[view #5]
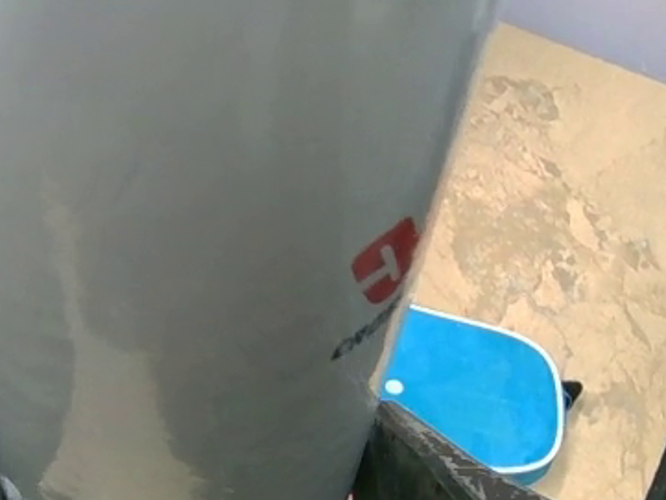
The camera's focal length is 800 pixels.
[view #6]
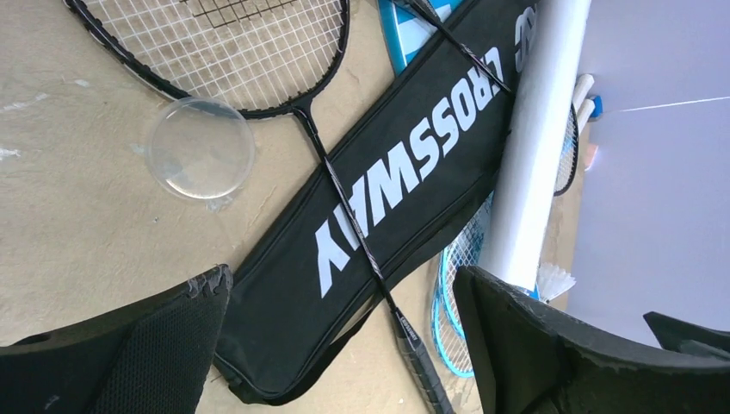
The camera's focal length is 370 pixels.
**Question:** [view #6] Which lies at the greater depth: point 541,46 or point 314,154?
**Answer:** point 541,46

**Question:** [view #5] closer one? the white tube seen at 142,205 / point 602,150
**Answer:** white tube seen at 142,205

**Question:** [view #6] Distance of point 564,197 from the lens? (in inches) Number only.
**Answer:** 29.0

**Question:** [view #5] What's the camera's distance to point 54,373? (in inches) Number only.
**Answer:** 3.3

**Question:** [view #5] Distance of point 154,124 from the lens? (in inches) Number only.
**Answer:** 2.4

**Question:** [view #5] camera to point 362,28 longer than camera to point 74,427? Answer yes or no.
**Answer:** No

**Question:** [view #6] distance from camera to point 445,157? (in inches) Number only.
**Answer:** 15.7

